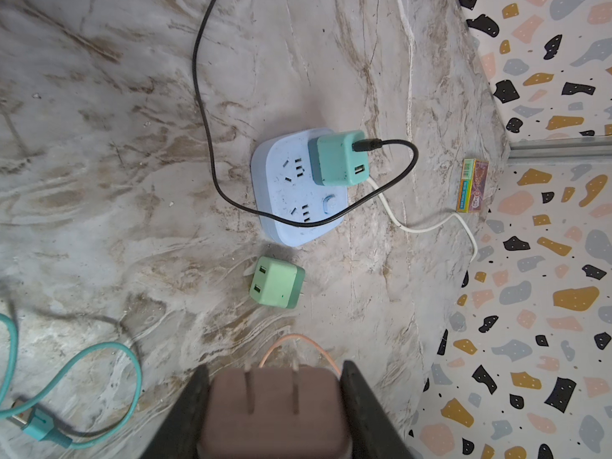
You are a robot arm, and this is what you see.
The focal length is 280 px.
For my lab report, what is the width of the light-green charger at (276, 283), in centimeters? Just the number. 5.0
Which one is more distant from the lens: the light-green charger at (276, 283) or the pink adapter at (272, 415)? light-green charger
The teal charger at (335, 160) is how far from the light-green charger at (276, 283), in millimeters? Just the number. 119
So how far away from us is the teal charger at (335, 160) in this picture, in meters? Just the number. 0.234
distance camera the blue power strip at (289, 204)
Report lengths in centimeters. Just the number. 25.6
